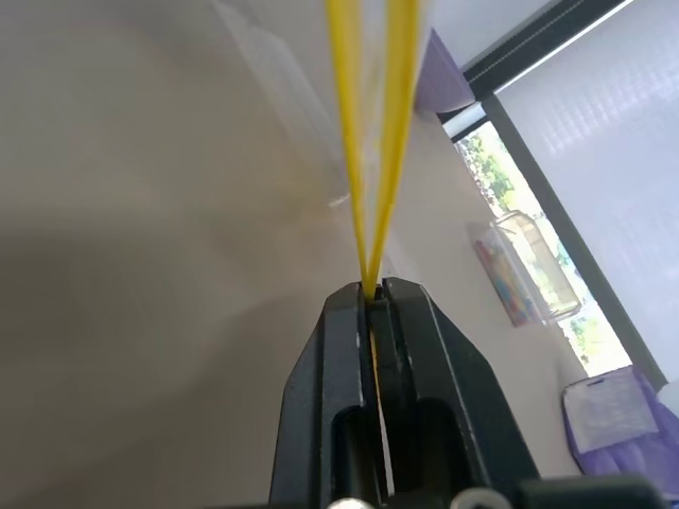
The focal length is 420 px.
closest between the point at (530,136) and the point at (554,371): point at (554,371)
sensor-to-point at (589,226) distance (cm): 67.4
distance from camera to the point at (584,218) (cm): 67.6
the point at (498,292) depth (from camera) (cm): 34.8
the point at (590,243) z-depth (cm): 67.4
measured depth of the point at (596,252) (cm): 67.1
